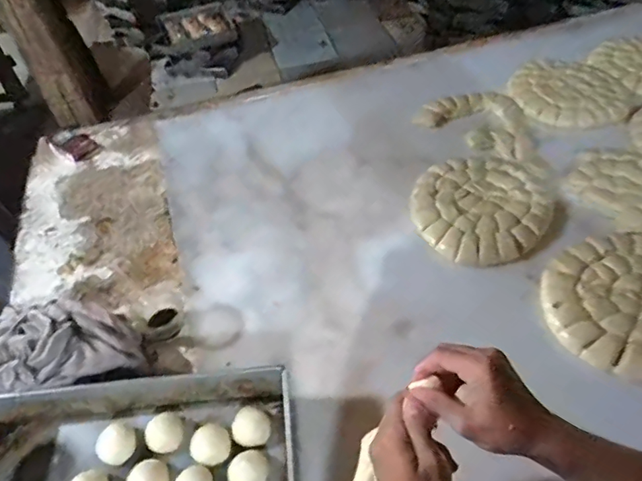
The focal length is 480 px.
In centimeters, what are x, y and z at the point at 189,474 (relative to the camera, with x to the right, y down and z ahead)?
(-16.1, 28.6, 58.8)

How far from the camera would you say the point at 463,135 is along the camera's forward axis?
3.491 feet

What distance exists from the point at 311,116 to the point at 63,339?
789 millimetres

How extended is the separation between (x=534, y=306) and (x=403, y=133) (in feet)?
1.76

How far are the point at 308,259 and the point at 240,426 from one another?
31.4 centimetres

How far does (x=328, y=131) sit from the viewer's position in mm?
1235

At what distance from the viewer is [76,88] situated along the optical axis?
1.13 meters

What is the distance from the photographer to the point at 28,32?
103.8 cm

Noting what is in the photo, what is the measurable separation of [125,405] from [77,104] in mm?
806

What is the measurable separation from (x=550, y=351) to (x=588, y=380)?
0.06 m

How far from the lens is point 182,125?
3.699 feet

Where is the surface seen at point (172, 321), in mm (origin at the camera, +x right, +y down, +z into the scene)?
(-232, 127, 754)

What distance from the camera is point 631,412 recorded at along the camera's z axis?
679 millimetres

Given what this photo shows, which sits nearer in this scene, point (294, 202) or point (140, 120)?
point (294, 202)

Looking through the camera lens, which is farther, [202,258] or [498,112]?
[498,112]

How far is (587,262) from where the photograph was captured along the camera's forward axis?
31.74 inches

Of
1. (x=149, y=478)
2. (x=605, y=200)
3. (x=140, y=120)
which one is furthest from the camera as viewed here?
(x=140, y=120)

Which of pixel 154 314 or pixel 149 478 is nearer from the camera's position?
pixel 149 478

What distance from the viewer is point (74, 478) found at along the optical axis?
1.975 ft

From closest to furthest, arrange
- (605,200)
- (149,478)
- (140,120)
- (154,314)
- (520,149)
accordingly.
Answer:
(149,478) < (154,314) < (605,200) < (520,149) < (140,120)

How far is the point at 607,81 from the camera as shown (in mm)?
1198

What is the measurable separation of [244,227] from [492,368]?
578 mm

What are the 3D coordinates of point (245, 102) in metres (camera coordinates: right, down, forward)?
(-0.187, -0.341, 1.193)
